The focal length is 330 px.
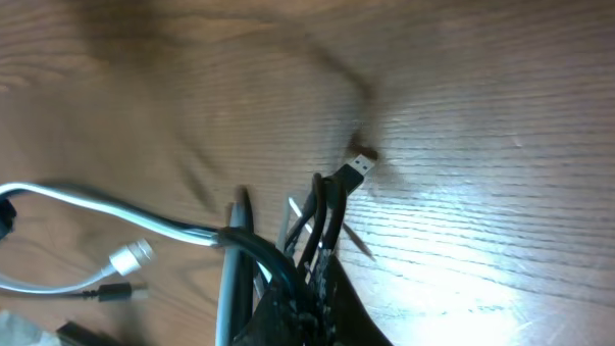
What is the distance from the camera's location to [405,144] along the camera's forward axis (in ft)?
0.639

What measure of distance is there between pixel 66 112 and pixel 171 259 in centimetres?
20.1

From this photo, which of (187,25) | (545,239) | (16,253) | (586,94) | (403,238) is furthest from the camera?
(16,253)

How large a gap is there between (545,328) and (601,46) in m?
0.151

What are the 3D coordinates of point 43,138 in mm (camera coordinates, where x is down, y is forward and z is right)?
(-43, 403, -329)

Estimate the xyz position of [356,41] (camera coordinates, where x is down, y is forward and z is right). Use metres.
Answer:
(-0.076, 0.189, 0.028)

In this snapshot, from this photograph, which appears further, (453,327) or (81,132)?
(81,132)

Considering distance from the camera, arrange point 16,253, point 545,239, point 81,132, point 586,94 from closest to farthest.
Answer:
point 586,94 → point 545,239 → point 81,132 → point 16,253

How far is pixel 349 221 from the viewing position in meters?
0.230

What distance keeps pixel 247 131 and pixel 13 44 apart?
33.5 centimetres

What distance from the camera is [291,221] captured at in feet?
0.835

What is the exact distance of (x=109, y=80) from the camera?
0.306 metres

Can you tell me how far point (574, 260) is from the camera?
0.172m

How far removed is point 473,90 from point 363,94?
0.193 feet

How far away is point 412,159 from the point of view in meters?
0.196

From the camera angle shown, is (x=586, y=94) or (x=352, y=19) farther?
(x=352, y=19)

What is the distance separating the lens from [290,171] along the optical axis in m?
0.240

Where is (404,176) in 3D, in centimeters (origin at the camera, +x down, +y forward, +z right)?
(0.2, 20.1, 5.9)

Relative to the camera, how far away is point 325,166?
8.85 inches

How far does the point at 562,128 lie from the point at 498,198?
4.6 centimetres

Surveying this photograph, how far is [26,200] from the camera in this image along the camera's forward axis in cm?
49.0

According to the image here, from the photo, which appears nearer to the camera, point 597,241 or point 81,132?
point 597,241

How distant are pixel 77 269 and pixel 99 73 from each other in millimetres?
321
